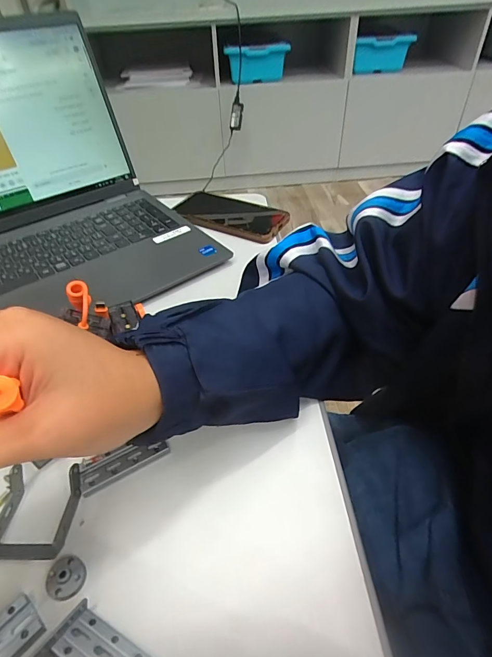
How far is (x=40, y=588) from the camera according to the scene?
0.228m

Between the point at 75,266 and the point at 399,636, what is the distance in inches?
19.55

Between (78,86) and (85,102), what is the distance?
0.066 ft

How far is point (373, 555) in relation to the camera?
0.385m

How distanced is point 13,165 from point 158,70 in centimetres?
152.7

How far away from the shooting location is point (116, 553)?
24.0 centimetres

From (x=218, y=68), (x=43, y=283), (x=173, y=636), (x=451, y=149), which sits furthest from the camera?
(x=218, y=68)

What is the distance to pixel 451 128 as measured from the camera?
1.936 meters

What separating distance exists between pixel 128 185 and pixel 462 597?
2.053ft

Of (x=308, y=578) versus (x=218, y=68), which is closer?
(x=308, y=578)

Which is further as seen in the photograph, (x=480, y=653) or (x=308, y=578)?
(x=480, y=653)

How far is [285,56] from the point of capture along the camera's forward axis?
68.61 inches

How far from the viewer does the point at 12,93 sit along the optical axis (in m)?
0.476

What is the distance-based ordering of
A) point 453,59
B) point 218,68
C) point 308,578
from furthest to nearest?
point 218,68 > point 453,59 > point 308,578

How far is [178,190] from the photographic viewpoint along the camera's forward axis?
1.974 meters

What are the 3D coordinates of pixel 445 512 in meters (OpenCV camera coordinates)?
(0.192, 0.176, 0.371)

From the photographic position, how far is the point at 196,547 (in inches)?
9.60

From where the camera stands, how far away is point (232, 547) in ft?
0.808

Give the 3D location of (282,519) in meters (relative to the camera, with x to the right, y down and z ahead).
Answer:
(0.024, 0.128, 0.260)

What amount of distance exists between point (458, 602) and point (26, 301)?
504 millimetres

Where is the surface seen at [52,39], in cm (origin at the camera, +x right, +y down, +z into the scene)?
(-24.3, -36.2, 48.6)

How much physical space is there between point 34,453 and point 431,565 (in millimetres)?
359

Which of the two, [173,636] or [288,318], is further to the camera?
[288,318]
